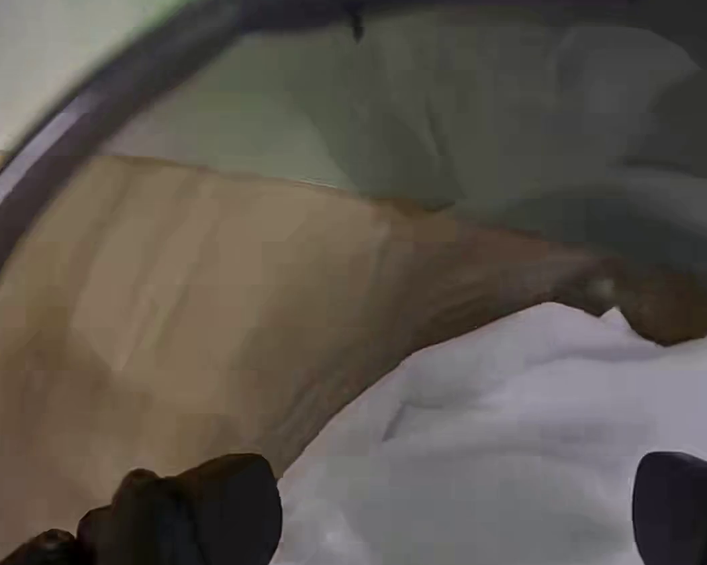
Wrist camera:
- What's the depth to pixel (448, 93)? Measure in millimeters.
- 130 mm
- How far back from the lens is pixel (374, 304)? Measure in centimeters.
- 18.4 cm
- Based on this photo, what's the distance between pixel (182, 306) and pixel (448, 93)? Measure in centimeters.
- 17.7 cm
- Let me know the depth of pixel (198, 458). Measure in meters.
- 0.174 m
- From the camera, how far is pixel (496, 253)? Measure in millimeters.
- 181 mm
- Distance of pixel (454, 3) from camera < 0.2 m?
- yes
